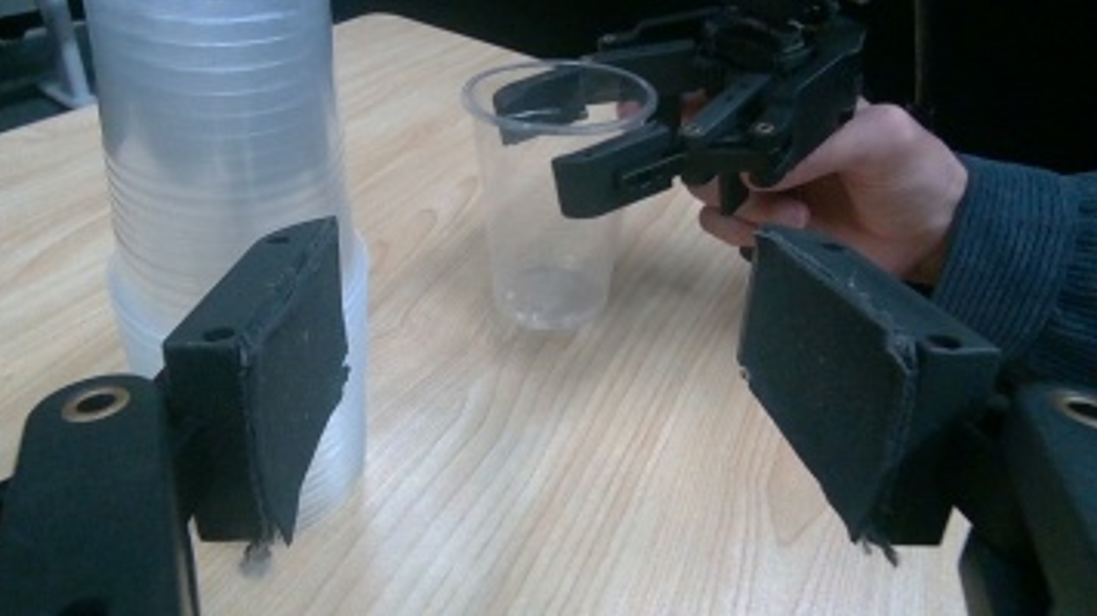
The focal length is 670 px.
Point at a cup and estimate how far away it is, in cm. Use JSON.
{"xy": [553, 106], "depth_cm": 28.0}
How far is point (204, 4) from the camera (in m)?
0.130
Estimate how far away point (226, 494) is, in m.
0.075
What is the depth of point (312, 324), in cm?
9.1
